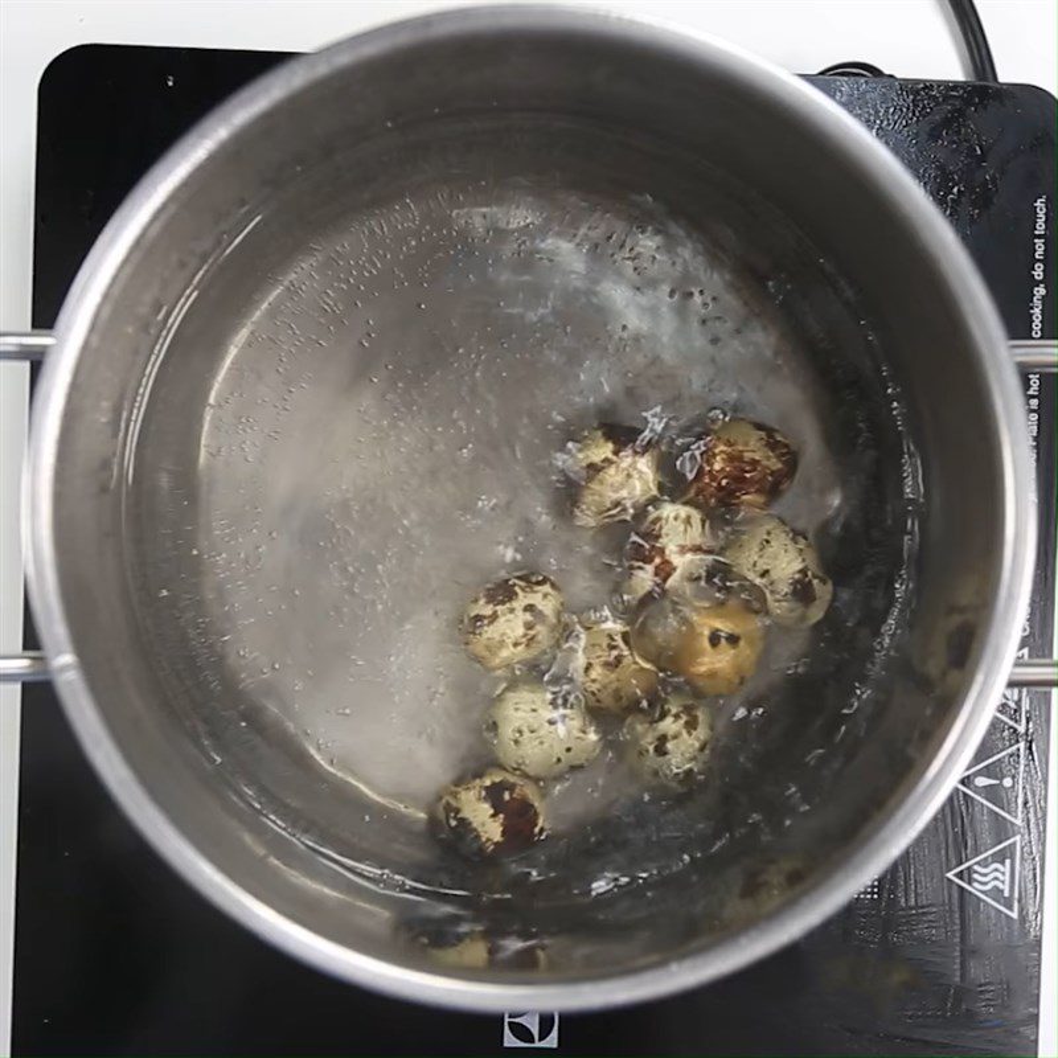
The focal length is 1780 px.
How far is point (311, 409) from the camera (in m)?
0.451
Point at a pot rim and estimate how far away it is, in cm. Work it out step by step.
Location: (864, 847)
Edge pixels: (39, 410), (1015, 616)
Apparent span = √((1015 - 39)² + (616 - 410)²) = 998 px
Real span ≈ 20.7 cm
Depth = focal length · real span / apparent span = 1780 · 20.7 / 998 = 36.9 cm
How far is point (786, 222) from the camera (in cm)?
43.5
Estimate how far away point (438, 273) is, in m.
0.455
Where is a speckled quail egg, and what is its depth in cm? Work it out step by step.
Location: (700, 642)
Edge pixels: (632, 627), (759, 655)
Apparent span = √((759 - 632)² + (655 - 627)²) = 130 px
Real span ≈ 3.2 cm
Depth = focal length · real span / apparent span = 1780 · 3.2 / 130 = 43.8 cm
